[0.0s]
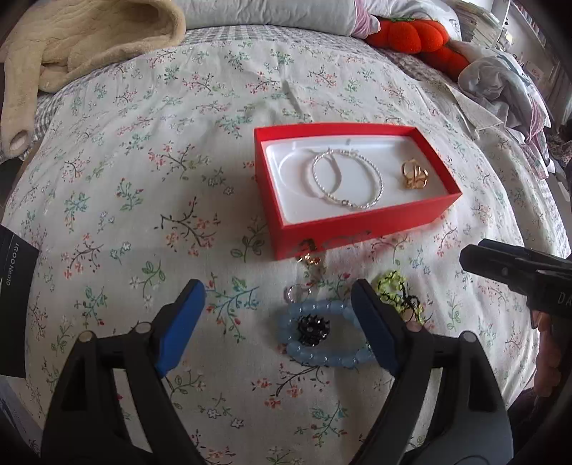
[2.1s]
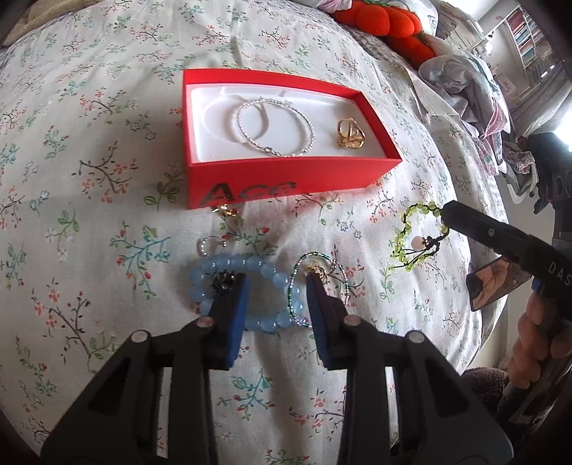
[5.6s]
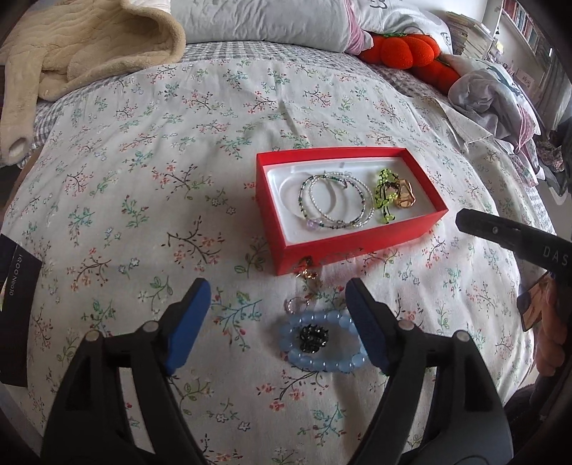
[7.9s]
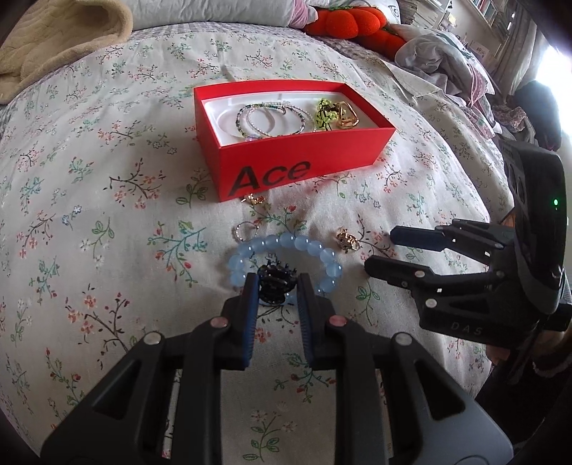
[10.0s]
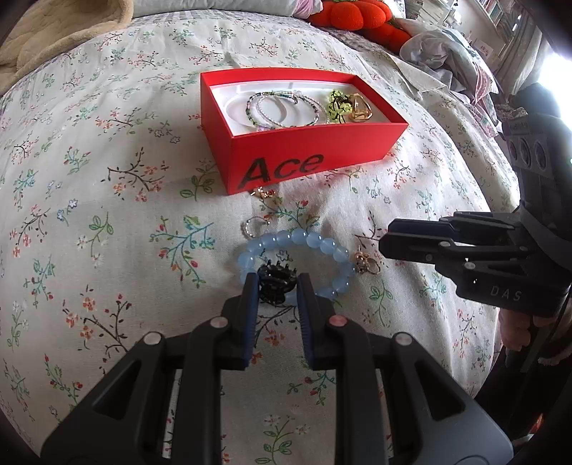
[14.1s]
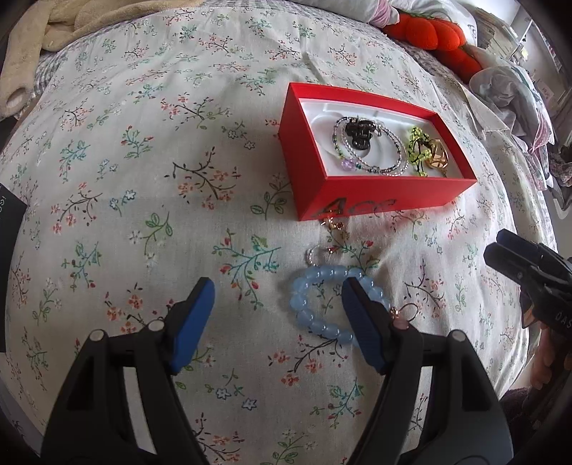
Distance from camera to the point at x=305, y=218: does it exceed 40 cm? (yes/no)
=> No
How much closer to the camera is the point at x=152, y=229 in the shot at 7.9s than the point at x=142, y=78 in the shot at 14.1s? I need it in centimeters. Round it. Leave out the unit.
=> 5
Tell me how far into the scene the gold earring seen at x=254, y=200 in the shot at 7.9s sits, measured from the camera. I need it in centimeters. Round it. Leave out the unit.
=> 18
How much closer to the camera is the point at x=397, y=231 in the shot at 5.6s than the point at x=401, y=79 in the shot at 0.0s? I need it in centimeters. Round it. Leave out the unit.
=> 17
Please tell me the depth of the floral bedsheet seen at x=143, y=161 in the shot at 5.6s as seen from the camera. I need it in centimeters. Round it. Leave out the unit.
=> 24
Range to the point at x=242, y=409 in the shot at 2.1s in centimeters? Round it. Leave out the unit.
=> 11
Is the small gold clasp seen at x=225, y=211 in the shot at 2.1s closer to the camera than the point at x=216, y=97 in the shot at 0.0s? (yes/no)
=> Yes
